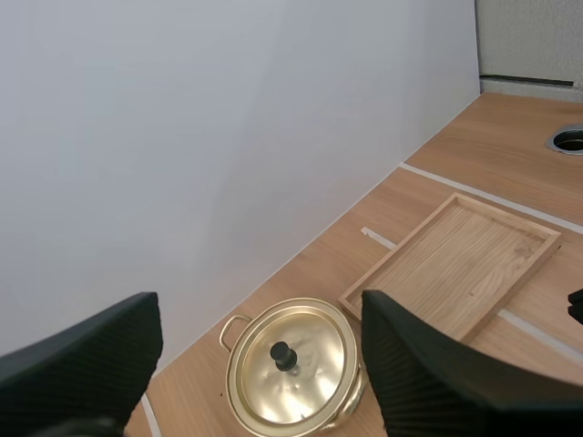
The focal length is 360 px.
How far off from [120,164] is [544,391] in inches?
17.74

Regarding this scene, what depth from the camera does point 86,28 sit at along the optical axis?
35.1cm

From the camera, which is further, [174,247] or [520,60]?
[520,60]

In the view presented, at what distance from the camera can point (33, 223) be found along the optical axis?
15.45 inches

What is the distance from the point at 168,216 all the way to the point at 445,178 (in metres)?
0.470

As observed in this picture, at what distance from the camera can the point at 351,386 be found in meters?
0.365

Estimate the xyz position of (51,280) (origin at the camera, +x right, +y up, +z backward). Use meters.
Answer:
(-0.300, -0.077, -0.427)

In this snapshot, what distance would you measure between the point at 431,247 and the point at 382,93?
27.4 centimetres

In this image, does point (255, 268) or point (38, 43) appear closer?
point (38, 43)

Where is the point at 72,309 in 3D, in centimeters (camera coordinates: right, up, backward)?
(-29.4, -12.0, -45.6)

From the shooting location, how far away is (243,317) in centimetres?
57.5

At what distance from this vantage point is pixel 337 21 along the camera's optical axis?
50.4cm

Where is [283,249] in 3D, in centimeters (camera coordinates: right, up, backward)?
(-2.5, -5.7, -62.2)

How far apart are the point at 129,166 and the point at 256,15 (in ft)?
0.796

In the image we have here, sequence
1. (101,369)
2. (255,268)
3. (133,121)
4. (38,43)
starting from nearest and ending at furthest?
(101,369), (38,43), (133,121), (255,268)

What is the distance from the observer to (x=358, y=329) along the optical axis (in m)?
0.492

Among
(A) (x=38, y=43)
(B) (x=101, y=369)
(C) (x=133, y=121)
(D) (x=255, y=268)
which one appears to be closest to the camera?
(B) (x=101, y=369)

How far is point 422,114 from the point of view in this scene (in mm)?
685

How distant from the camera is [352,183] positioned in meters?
0.654

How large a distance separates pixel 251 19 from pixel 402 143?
374mm

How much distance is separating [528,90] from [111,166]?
0.753 m

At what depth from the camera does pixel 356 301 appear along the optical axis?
51.7cm

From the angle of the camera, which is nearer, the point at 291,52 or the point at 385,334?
the point at 385,334
